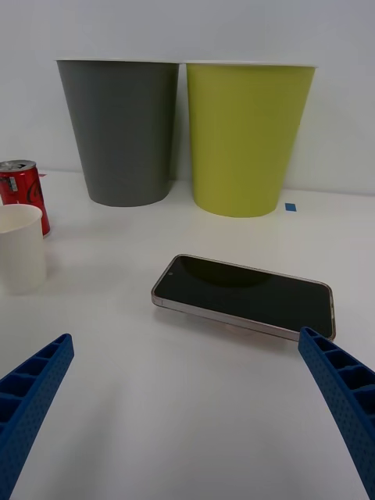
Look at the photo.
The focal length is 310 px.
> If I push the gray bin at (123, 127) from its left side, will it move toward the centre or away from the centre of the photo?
toward the centre
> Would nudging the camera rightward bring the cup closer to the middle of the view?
no
